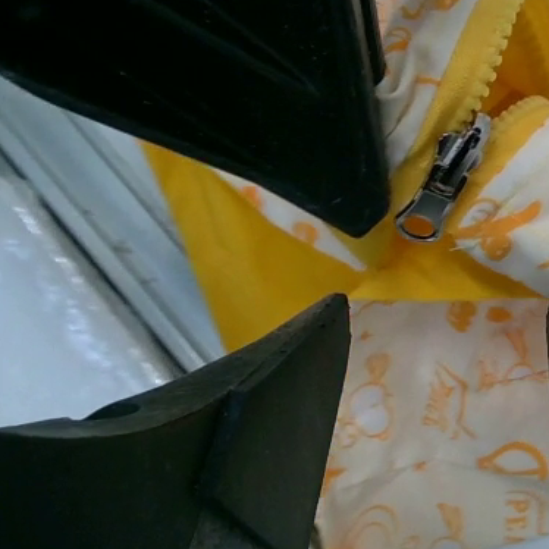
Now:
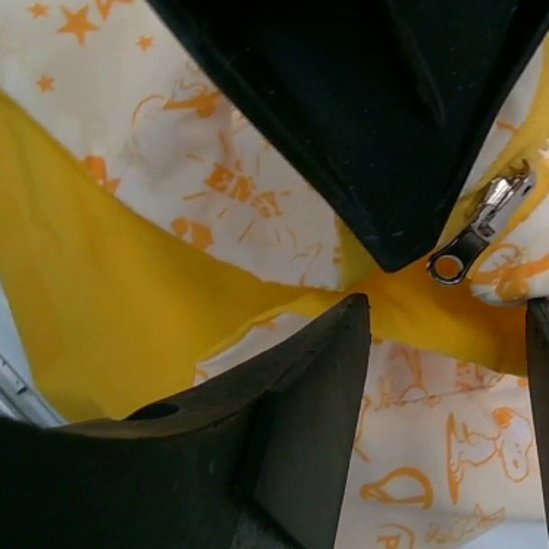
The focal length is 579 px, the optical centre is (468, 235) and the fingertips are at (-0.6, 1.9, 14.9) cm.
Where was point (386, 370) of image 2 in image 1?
[487, 351]
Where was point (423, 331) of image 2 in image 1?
[444, 291]
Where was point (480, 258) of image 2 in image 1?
[449, 214]
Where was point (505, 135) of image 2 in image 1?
[429, 90]
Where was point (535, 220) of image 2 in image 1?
[512, 171]
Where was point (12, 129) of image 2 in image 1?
[197, 177]
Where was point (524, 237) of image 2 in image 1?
[502, 189]
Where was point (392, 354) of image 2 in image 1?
[493, 334]
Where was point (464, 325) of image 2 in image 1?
[480, 286]
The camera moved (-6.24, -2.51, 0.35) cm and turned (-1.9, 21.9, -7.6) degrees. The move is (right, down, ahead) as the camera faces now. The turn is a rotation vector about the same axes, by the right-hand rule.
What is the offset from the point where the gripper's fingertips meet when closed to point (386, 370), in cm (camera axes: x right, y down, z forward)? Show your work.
Same point in image 1: (487, 351)
Lens distortion: small
Corrected for the turn = (487, 351) rotated by (1.9, -21.9, 7.6) degrees = (242, 324)
Shift in x = 242 - 386 = -144 px
Pixels from centre = 242 - 468 = -226 px
Depth = (focal length * move right - pixels from centre * move ahead) / shift = (579 * (-6.24) - (-226) * 0.35) / (-144) = (-3612.96 - (-79.1)) / (-144) = -3533.86 / (-144) = 24.5 cm
Right of the camera = (x - centre x) * depth / focal length = (386 - 468) * 24.5 / 579 = -3.5 cm
Down from the camera = (y - centre y) * depth / focal length = (370 - 235) * 24.5 / 579 = 5.7 cm
Offset = (right, down, depth) - fingertips = (-3.5, 5.7, 24.5) - (-0.6, 1.9, 14.9) = (-2.9, 3.8, 9.6) cm
Would the fingertips close on that exact spot? no
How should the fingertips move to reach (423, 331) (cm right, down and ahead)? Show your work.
Same point in image 1: (444, 291)
Lens distortion: small
Corrected for the turn = (444, 291) rotated by (1.9, -21.9, 7.6) degrees = (201, 256)
Shift in x = 201 - 423 = -222 px
Pixels from centre = 201 - 468 = -267 px
Depth = (focal length * move right - pixels from centre * move ahead) / shift = (579 * (-6.24) - (-267) * 0.35) / (-222) = (-3612.96 - (-93.45)) / (-222) = -3519.51 / (-222) = 15.9 cm
Right of the camera = (x - centre x) * depth / focal length = (423 - 468) * 15.9 / 579 = -1.2 cm
Down from the camera = (y - centre y) * depth / focal length = (331 - 235) * 15.9 / 579 = 2.6 cm
Offset = (right, down, depth) - fingertips = (-1.2, 2.6, 15.9) - (-0.6, 1.9, 14.9) = (-0.6, 0.7, 1.0) cm
Would the fingertips close on that exact spot? maybe
